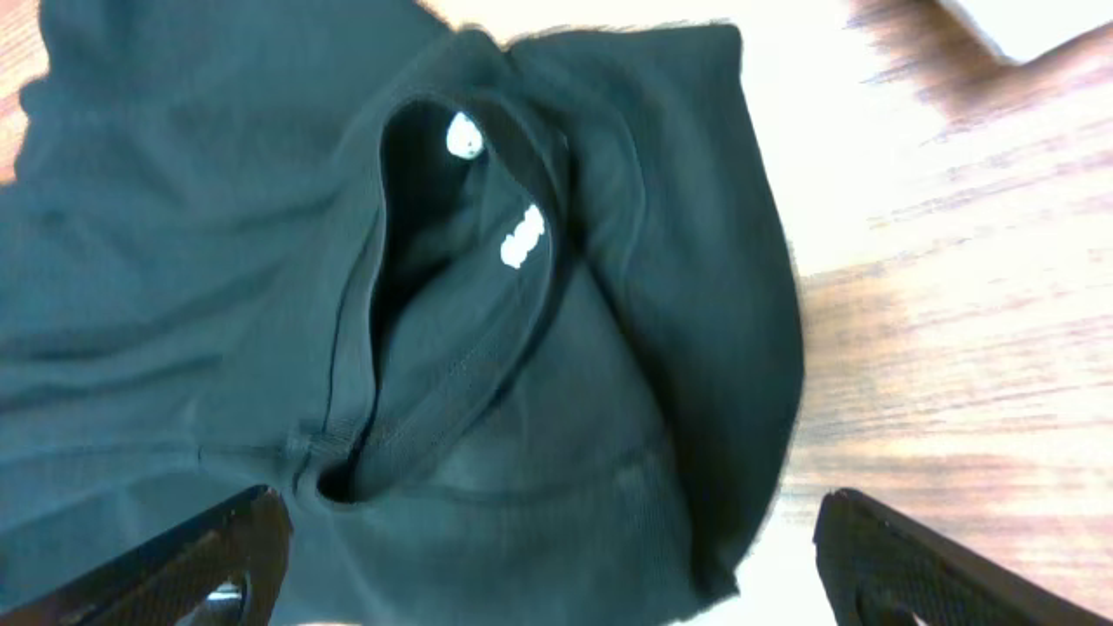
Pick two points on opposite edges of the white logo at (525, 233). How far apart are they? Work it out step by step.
Actual size ≈ 1.7 cm
Edges: (505, 261), (540, 214)
Size in the image = √((540 - 505)² + (261 - 214)²) = 59 px
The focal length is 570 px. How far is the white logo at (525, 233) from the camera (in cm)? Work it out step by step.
Distance = focal length × actual size / size in the image = 570 × 1.7 / 59 = 16.4 cm
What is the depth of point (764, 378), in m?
0.160
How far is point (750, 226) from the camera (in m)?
0.156
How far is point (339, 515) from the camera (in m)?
0.178
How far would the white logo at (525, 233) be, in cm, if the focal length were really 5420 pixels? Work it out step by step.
Distance = focal length × actual size / size in the image = 5420 × 1.7 / 59 = 156.2 cm
